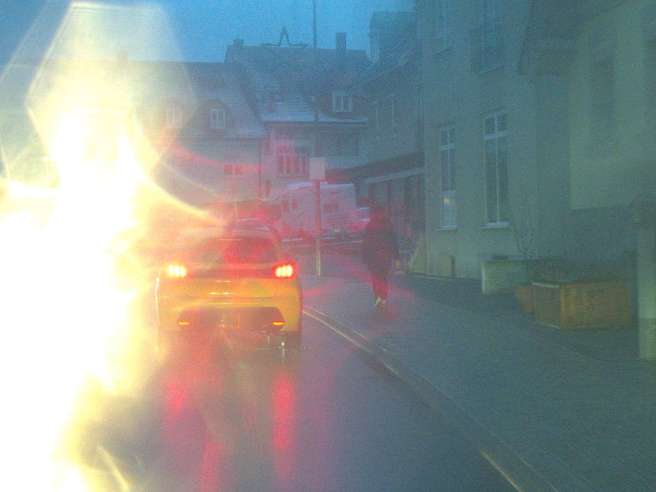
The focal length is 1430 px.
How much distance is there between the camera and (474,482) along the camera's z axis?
848cm

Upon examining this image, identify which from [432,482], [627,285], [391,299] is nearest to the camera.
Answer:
[432,482]

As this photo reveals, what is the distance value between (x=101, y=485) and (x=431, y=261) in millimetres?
29828

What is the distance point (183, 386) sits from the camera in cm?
1579

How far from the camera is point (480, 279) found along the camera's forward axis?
31.3m

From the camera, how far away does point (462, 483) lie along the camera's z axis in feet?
27.3

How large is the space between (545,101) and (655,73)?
9.75m

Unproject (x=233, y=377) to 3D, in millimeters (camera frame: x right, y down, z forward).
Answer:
(-1051, 1446, 15791)

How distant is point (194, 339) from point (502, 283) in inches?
432

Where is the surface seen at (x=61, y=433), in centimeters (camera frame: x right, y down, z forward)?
(-191, 133, 1023)

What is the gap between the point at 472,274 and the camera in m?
32.5

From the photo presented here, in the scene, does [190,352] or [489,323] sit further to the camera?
[489,323]

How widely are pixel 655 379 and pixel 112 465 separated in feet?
20.0

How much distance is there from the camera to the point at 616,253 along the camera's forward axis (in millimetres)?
19816

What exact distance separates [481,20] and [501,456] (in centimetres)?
2352

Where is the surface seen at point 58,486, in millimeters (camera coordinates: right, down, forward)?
(-1544, 1367, 8183)

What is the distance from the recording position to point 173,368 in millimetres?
15781

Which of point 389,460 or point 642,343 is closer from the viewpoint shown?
point 389,460

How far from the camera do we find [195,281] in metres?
15.9

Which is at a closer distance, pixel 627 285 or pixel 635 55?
pixel 627 285

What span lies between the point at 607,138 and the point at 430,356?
242 inches

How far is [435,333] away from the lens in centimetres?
1824

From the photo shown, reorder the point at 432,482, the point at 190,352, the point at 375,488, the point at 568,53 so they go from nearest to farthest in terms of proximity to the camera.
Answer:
the point at 375,488
the point at 432,482
the point at 190,352
the point at 568,53
